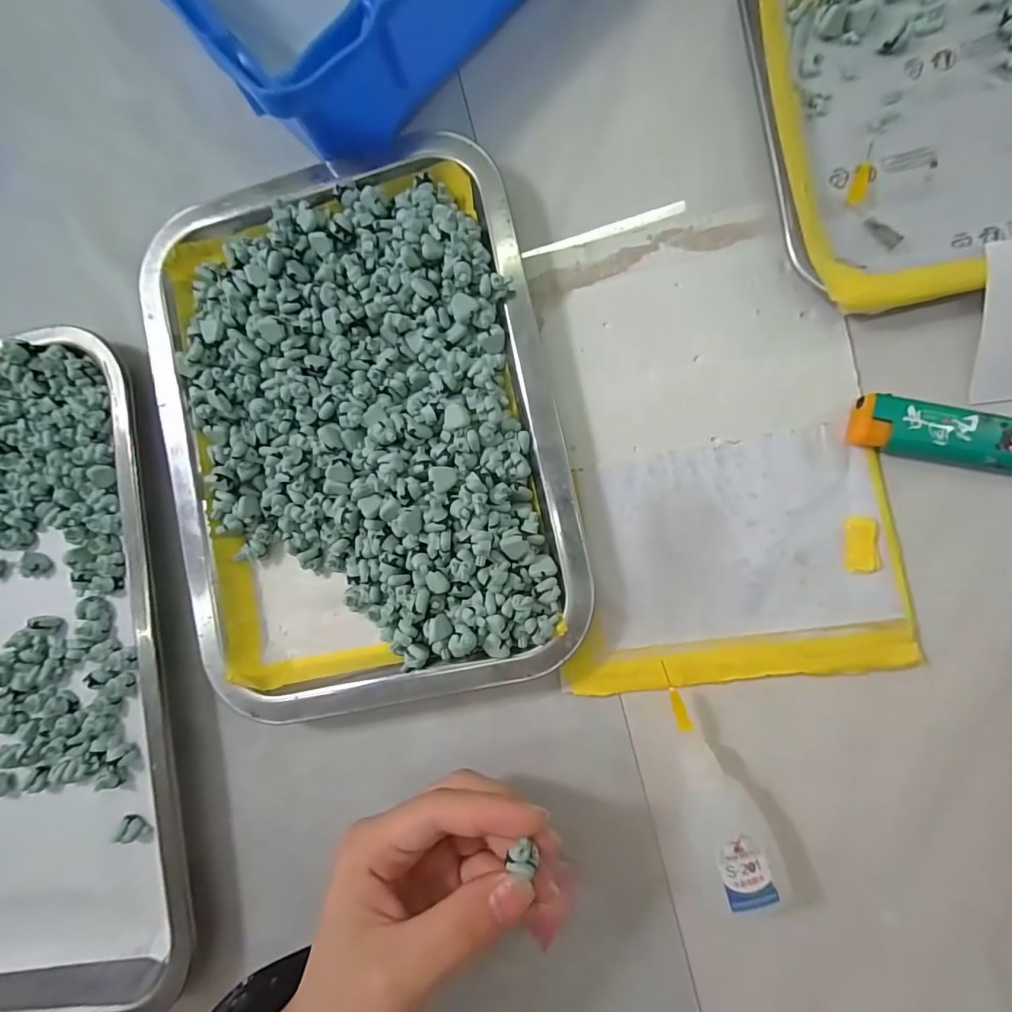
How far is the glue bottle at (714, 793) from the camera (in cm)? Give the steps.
Edge pixels: (674, 687), (738, 914)
True size ~ 10.2 cm
Apparent size = sqrt((738 - 674)**2 + (914 - 687)**2) = 236 px
Focal length ~ 480 px
Depth = focal length * true size / apparent size = 480 * 10.2 / 236 = 20.7 cm
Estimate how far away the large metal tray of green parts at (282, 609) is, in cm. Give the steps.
Edge pixels: (314, 164), (419, 700)
True size ~ 26.3 cm
Apparent size = sqrt((419 - 314)**2 + (700 - 164)**2) = 546 px
Depth = focal length * true size / apparent size = 480 * 26.3 / 546 = 23.1 cm
